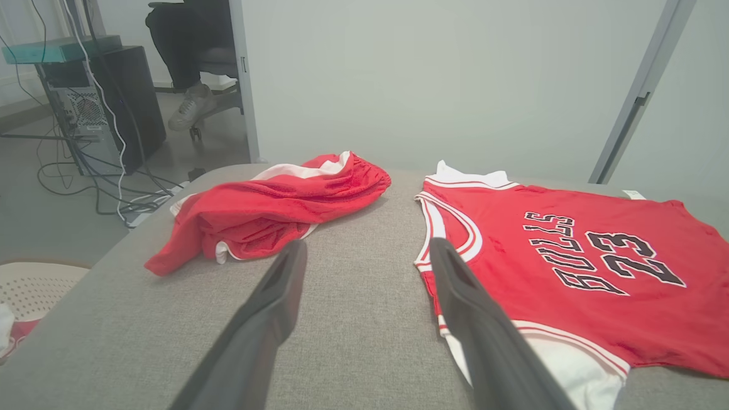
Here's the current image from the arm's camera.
farther from camera: the surface at column 33, row 178 or the surface at column 710, row 358? -> The surface at column 33, row 178.
how far between the surface at column 140, row 282 and the shorts located at column 273, row 212 -> Approximately 15.0 cm.
Is the jersey located at column 586, row 268 at a shallower depth than the computer tower located at column 97, row 105? True or false? -> True.
Report the depth value at the shorts located at column 273, row 212. -> Approximately 31.4 cm.
